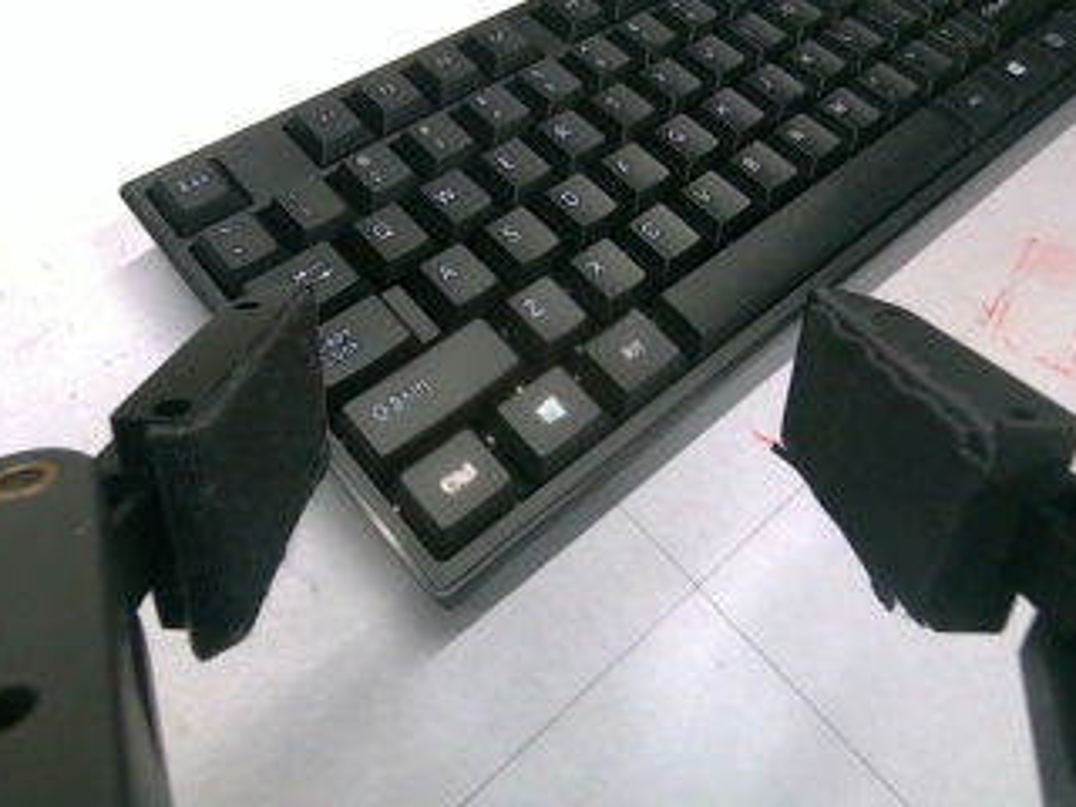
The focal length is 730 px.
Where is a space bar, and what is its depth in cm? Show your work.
Position in the image: (724, 294)
Edge pixels: (790, 202), (831, 256)
Apparent size = sqrt((831 - 790)^2 + (256 - 202)^2) = 68 px
Physical size ≈ 1.7 cm
Depth = focal length * physical size / apparent size = 730 * 1.7 / 68 = 18.2 cm
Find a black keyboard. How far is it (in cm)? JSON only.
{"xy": [563, 206], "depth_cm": 17.4}
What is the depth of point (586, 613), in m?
0.145
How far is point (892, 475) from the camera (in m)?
0.085
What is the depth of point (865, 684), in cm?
14.1
